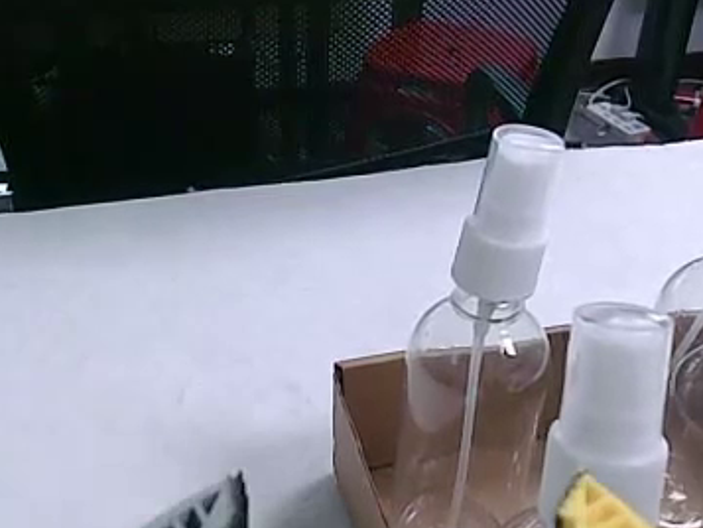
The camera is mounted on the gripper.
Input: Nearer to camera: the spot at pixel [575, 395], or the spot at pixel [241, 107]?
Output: spot at pixel [575, 395]
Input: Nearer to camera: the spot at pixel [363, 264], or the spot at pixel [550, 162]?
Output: spot at pixel [550, 162]
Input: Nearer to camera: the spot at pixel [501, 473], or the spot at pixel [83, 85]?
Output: spot at pixel [501, 473]
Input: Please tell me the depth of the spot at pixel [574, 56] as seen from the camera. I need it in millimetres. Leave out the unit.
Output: 703
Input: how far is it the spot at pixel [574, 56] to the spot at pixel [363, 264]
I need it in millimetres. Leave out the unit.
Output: 336
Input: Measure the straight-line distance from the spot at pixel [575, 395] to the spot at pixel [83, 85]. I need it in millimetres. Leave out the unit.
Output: 530
